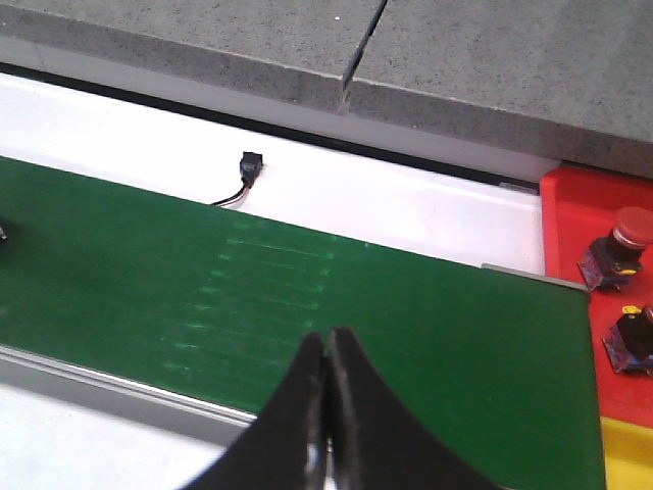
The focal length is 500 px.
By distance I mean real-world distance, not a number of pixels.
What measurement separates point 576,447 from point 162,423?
25.8 cm

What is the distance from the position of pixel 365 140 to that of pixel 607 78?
0.803ft

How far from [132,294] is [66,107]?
0.334 metres

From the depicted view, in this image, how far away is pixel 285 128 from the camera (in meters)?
0.561

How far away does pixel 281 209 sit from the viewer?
0.491 m

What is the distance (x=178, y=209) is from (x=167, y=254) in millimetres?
43

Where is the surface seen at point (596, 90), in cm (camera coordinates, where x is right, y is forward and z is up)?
(26.2, 48.7, 13.7)

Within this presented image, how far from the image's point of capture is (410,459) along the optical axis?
0.066 metres

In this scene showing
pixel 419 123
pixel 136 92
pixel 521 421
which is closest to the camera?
pixel 521 421

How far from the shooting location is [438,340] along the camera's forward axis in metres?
0.331

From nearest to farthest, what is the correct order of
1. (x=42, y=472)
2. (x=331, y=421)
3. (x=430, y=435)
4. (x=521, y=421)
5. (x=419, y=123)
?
(x=430, y=435) → (x=331, y=421) → (x=521, y=421) → (x=42, y=472) → (x=419, y=123)

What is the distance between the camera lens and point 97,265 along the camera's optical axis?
1.155 feet

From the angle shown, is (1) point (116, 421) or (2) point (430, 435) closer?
(2) point (430, 435)

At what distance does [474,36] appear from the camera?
0.539 m

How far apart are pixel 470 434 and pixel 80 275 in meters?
0.272

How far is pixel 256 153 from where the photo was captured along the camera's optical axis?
0.518 m

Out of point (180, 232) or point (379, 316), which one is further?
point (180, 232)

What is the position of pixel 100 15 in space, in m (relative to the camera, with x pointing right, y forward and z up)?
(-0.227, 0.516, 0.221)

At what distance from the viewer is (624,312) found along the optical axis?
1.286 ft

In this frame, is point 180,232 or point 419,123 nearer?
point 180,232

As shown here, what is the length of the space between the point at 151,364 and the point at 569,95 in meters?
0.432

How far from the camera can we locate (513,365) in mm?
323

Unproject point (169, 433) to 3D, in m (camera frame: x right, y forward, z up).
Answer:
(-0.106, 0.350, -0.138)
